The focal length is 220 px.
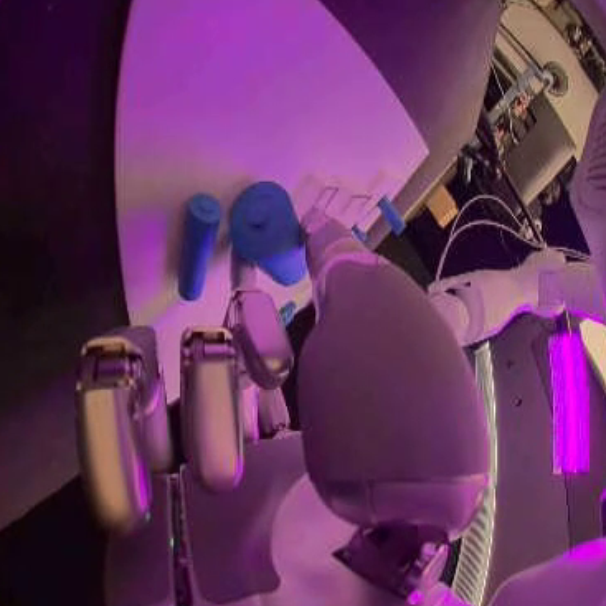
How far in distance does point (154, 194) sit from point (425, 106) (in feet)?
0.792

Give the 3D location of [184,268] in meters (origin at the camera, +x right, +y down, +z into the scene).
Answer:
(-0.057, -0.014, 0.098)

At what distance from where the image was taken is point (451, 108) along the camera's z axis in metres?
0.224

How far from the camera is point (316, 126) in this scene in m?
0.106

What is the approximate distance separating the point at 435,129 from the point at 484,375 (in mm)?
2935

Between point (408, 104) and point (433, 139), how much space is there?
0.177 meters

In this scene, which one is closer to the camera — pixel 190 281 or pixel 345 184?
pixel 190 281

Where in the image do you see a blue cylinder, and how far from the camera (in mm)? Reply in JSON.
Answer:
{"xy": [200, 246], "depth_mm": 90}

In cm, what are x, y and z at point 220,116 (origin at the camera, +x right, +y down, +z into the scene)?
(-2.9, -5.4, 6.7)

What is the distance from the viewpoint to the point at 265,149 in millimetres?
95

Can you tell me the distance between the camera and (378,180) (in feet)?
0.773

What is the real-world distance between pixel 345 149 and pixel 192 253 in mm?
118

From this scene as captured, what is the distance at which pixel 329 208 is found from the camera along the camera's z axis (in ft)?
0.521

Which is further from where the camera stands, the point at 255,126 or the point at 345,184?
the point at 345,184

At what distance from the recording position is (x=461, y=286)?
370 mm

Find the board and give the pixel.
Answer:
(233, 76)

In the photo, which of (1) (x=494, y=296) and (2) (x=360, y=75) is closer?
(2) (x=360, y=75)

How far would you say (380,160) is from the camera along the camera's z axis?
0.199m

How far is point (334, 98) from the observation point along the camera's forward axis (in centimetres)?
9.7
